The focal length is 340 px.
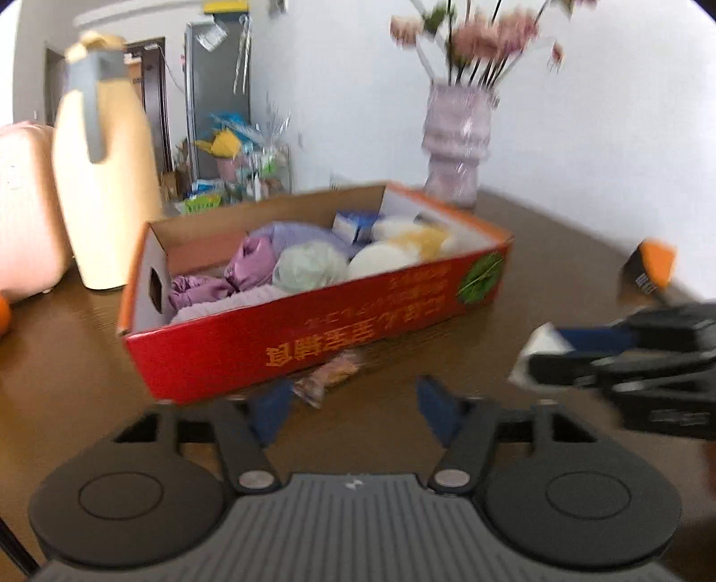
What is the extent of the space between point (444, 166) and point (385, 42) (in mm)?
770

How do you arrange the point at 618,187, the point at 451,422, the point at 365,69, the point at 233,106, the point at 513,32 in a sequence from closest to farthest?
the point at 451,422, the point at 513,32, the point at 618,187, the point at 365,69, the point at 233,106

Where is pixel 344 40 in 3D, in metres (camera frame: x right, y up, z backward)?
(-0.049, 1.127, -1.143)

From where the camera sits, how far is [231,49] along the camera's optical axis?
82.86 inches

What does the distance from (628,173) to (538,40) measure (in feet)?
1.157

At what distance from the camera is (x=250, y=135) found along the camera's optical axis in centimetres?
204.5

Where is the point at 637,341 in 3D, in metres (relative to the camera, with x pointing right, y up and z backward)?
(0.168, -0.025, -0.146)

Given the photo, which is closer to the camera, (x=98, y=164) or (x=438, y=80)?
(x=98, y=164)

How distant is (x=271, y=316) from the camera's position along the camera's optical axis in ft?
0.659

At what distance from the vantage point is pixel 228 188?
97.81 inches

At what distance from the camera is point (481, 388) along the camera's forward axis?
0.757ft

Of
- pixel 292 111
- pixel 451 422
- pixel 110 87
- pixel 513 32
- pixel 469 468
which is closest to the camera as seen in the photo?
pixel 469 468

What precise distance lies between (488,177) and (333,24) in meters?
1.124

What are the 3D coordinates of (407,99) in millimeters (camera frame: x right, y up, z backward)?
(174, 670, -974)

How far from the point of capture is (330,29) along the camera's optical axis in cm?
119.1

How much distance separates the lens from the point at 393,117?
3.489ft

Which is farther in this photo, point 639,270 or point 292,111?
point 292,111

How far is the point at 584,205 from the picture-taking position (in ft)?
1.854

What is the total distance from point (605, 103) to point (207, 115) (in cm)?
284.7

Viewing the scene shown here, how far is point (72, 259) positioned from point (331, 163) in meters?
1.358

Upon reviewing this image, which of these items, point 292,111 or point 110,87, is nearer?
point 110,87

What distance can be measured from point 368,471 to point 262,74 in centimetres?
273.9

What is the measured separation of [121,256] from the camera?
322 millimetres
